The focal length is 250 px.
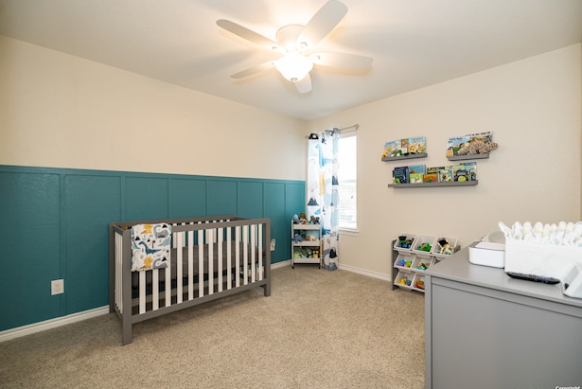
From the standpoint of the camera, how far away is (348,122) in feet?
11.9

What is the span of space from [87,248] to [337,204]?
9.47ft

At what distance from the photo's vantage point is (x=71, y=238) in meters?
2.21

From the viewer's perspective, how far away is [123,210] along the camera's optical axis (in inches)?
98.1

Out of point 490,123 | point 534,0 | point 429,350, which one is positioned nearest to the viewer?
point 429,350

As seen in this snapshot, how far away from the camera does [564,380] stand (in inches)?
36.2

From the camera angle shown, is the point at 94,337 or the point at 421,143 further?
the point at 421,143

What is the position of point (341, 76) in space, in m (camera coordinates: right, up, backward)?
(0.51, 1.20, -2.60)

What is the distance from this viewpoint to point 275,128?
3.81 meters

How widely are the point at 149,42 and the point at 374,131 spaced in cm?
260

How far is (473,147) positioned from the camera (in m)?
2.51

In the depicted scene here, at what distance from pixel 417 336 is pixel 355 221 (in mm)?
1824

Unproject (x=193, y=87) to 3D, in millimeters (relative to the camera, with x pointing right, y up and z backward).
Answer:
(-1106, 1214, -2903)

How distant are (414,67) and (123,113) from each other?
9.34 feet

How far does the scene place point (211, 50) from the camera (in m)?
2.14

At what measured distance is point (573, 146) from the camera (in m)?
2.06

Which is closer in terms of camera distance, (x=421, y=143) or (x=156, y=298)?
(x=156, y=298)

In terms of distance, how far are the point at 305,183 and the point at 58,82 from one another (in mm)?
3091

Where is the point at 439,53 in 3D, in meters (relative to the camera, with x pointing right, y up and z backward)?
(1.27, 1.21, -2.18)

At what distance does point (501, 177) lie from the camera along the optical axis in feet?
7.87

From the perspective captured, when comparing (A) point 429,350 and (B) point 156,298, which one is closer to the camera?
(A) point 429,350

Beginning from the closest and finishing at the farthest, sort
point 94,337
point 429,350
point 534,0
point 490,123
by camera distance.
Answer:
point 429,350
point 534,0
point 94,337
point 490,123

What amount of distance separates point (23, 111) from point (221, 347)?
2394 millimetres
